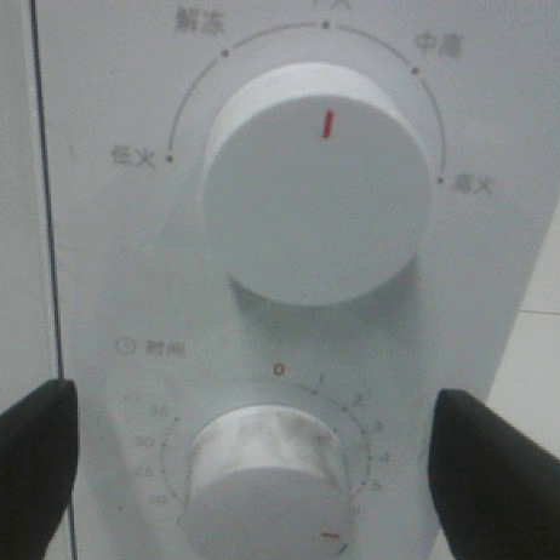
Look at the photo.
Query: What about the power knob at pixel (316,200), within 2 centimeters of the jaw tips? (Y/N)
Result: N
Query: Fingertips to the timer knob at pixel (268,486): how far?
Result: 1.3 centimeters
